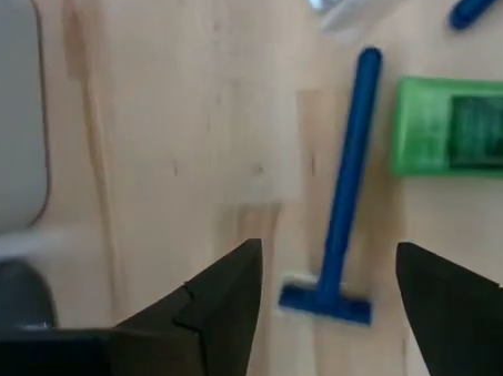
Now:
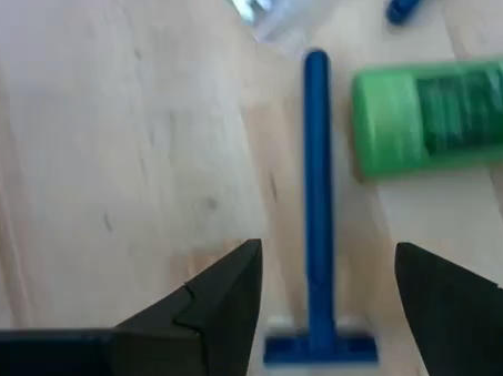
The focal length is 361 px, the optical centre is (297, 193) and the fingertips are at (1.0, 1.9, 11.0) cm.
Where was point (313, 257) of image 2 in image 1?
[332, 230]
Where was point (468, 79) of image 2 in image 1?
[502, 104]
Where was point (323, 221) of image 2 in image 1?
[347, 203]
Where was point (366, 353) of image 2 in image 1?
[362, 315]
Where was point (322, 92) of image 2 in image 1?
[369, 89]
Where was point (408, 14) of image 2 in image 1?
[470, 21]
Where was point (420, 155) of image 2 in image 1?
[441, 166]
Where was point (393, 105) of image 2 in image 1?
[425, 117]
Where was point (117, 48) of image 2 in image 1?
[198, 17]
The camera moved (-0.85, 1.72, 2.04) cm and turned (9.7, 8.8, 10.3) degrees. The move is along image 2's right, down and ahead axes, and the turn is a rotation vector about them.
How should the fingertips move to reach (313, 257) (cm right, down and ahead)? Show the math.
In image 1: (332, 230)
Lens distortion: small
Without the rotation = (332, 230) rotated by (-9.7, -8.8, -10.3) degrees = (289, 291)
Shift in y = 291 - 257 = 34 px
Pixels from centre = 291 - 193 = 98 px
Depth = (focal length * move down - pixels from centre * move ahead) / shift = (361 * 1.72 - 98 * 2.04) / 34 = (620.92 - 199.92) / 34 = 421 / 34 = 12.4 cm
Right of the camera = (x - centre x) * depth / focal length = (313 - 297) * 12.4 / 361 = 0.5 cm
Down from the camera = (y - centre y) * depth / focal length = (257 - 193) * 12.4 / 361 = 2.2 cm
From the fingertips = (right, down, depth) - fingertips = (0.5, 2.2, 12.4) - (1.0, 1.9, 11.0) = (-0.5, 0.3, 1.4) cm
If I closed now, would that point be between the fingertips? maybe
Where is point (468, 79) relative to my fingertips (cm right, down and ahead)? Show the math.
In image 1: (502, 104)
Lens distortion: small
Without the rotation = (502, 104) rotated by (-9.7, -8.8, -10.3) degrees = (417, 143)
Shift in y = 143 - 79 = 64 px
Pixels from centre = 143 - 193 = -50 px
Depth = (focal length * move down - pixels from centre * move ahead) / shift = (361 * 1.72 - (-50) * 2.04) / 64 = (620.92 - (-102)) / 64 = 722.92 / 64 = 11.3 cm
Right of the camera = (x - centre x) * depth / focal length = (468 - 297) * 11.3 / 361 = 5.4 cm
Down from the camera = (y - centre y) * depth / focal length = (79 - 193) * 11.3 / 361 = -3.6 cm
From the fingertips = (right, down, depth) - fingertips = (5.4, -3.6, 11.3) - (1.0, 1.9, 11.0) = (4.4, -5.5, 0.3) cm
If I closed now, would that point be between the fingertips? no
